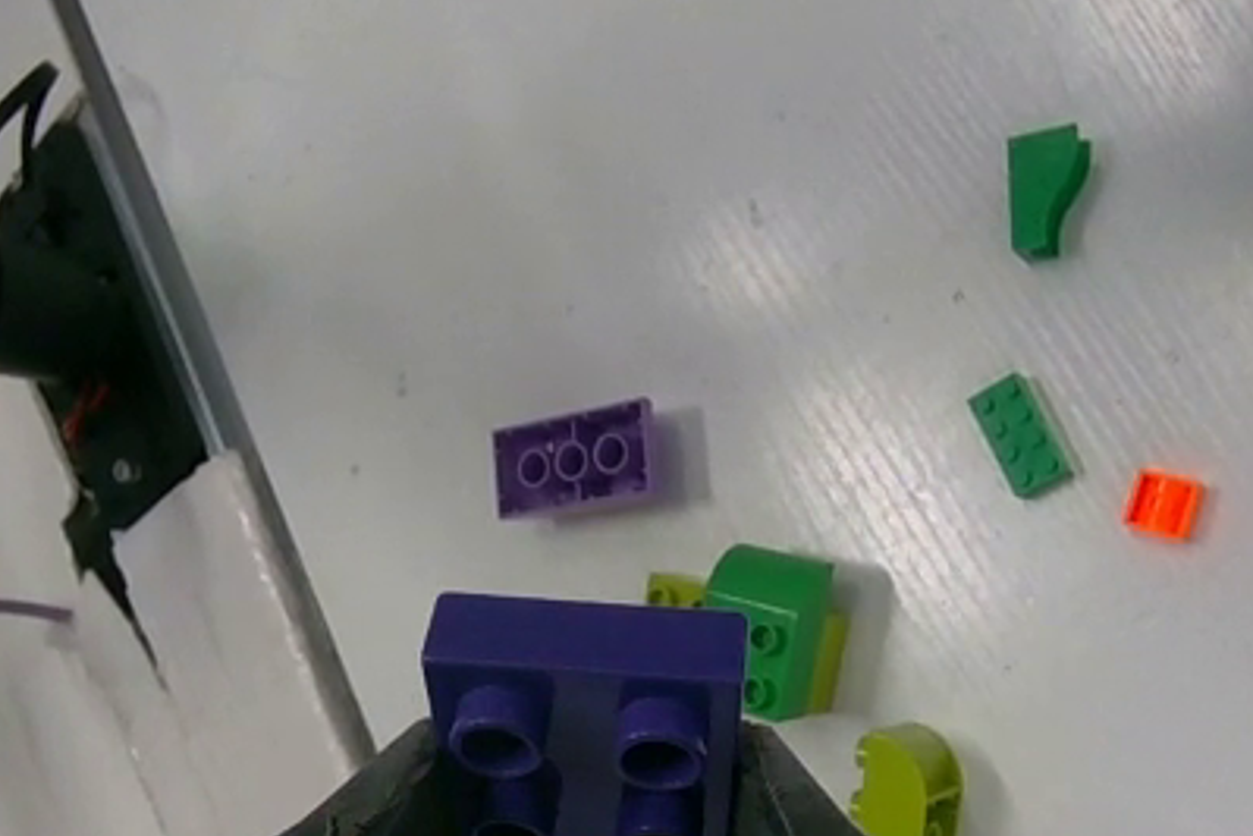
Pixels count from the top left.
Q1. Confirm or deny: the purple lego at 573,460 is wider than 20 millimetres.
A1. yep

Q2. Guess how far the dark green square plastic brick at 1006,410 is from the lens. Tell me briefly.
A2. The dark green square plastic brick at 1006,410 sits about 348 millimetres away.

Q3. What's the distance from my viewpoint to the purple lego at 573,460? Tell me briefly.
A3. Looks like 420 millimetres.

